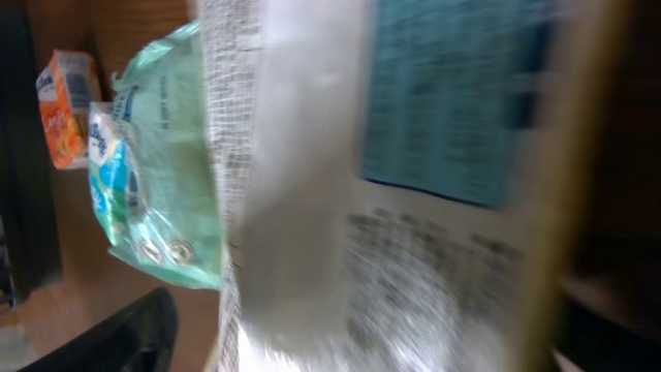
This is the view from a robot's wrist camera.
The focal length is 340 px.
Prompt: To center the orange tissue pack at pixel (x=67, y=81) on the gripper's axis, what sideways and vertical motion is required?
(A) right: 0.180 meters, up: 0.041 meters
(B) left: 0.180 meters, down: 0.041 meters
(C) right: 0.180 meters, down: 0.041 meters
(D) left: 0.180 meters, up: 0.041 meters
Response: (D)

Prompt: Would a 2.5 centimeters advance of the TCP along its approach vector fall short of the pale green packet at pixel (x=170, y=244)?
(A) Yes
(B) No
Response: (A)

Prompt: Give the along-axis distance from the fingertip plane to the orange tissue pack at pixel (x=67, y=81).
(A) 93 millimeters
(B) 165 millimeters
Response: (B)

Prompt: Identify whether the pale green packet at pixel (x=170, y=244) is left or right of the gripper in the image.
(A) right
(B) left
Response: (B)

